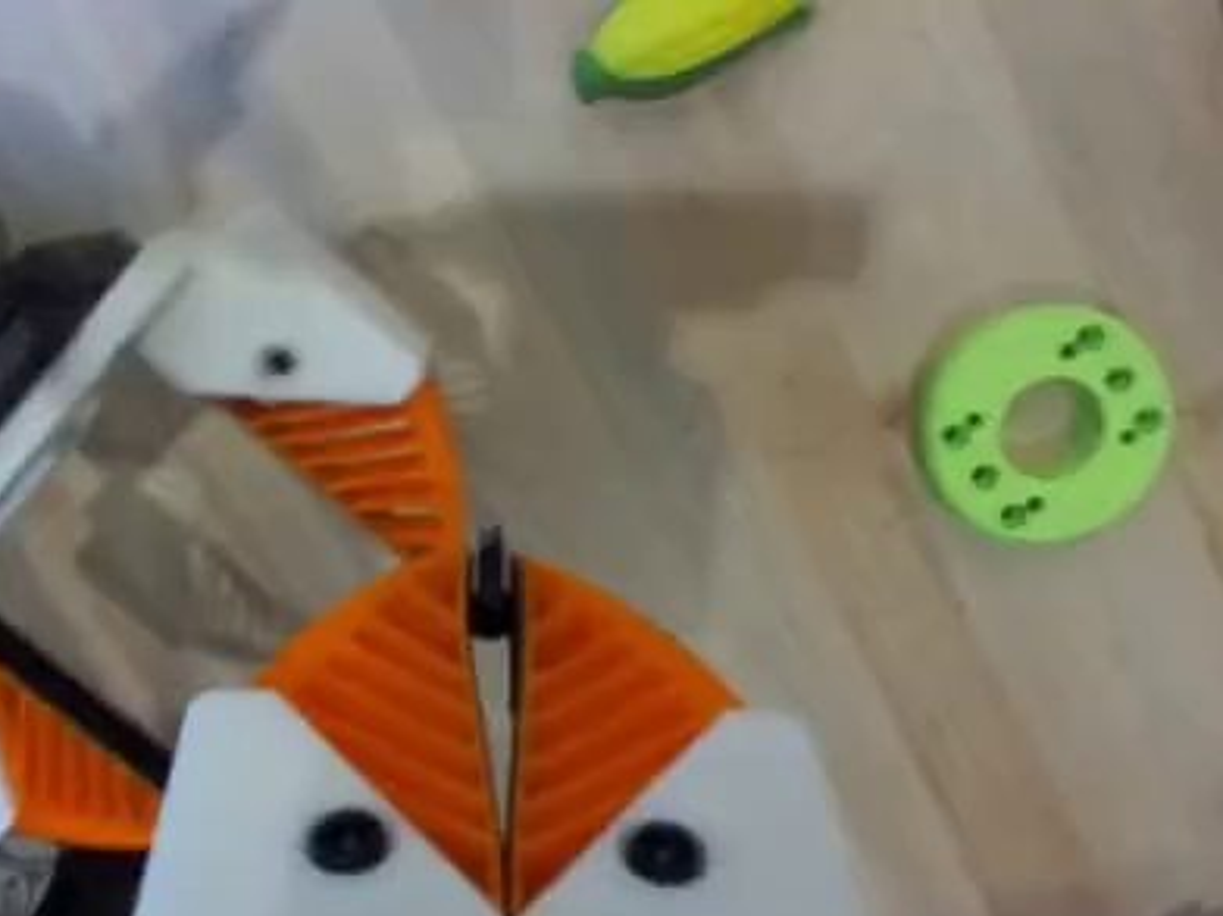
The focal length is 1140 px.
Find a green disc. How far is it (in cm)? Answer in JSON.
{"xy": [1061, 345], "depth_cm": 40.7}
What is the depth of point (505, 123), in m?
0.408
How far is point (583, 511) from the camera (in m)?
0.446
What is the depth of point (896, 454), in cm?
43.8
